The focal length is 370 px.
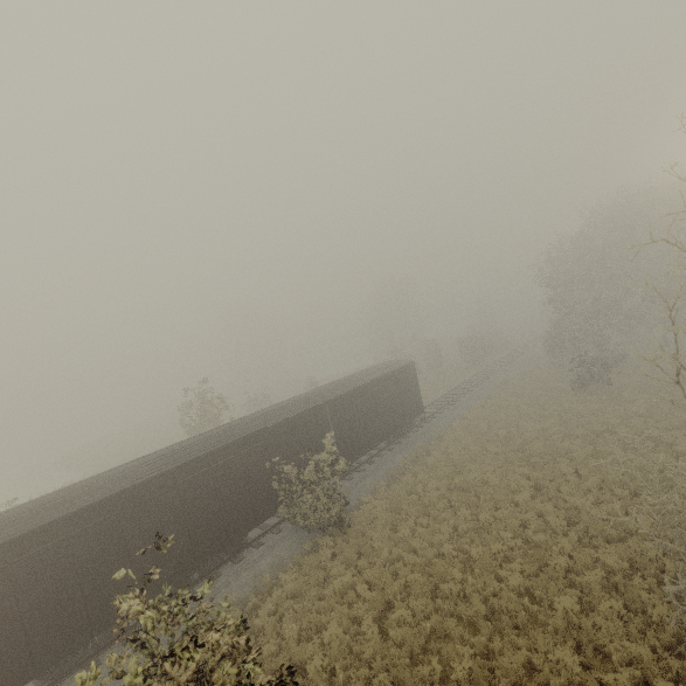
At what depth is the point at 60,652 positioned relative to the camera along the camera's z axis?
33.1 feet

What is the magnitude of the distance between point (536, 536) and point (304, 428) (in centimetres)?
1001

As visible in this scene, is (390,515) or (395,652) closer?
(395,652)

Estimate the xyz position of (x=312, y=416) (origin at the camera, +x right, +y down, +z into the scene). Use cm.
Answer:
(-150, 361, 1820)

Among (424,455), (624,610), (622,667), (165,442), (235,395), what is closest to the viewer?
(622,667)

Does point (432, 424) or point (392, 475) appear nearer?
point (392, 475)

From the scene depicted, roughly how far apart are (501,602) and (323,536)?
7.81 metres

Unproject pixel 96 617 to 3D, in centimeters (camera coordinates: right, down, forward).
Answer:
(-716, 798, 1080)

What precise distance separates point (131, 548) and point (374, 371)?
15.8 metres

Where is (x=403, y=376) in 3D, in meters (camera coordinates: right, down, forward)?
(3.98, 2.28, 24.83)

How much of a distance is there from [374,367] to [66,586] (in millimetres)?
18493

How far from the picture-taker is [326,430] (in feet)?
61.6

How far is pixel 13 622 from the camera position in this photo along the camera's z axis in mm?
9485

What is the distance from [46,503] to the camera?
1119 cm

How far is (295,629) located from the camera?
11280 mm

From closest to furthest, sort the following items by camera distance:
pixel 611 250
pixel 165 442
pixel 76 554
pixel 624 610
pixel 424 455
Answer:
pixel 624 610, pixel 76 554, pixel 424 455, pixel 611 250, pixel 165 442

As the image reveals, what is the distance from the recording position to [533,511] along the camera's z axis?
14977mm

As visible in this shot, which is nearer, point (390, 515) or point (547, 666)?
point (547, 666)

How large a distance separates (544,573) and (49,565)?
14.4 metres
